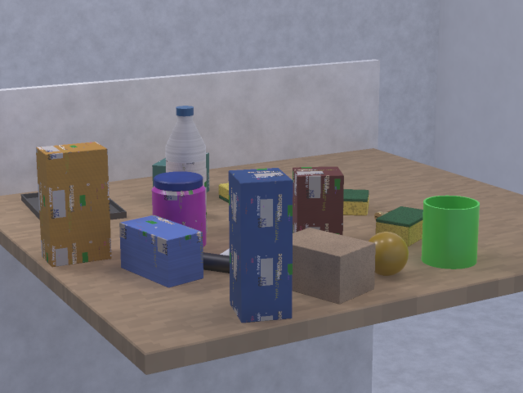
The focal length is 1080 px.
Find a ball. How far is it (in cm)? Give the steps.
Location: (389, 253)
Endpoints: (385, 232), (394, 273)
Size in pixels = √((394 − 385)² + (273 − 232)²) = 42 px
Actual size ≈ 6.4 cm
Distance = focal length × actual size / size in pixels = 1080 × 6.4 / 42 = 164.6 cm
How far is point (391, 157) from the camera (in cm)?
244.0
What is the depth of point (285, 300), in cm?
145.6
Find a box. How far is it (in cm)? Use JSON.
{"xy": [318, 199], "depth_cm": 175.7}
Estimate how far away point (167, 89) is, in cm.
224.3
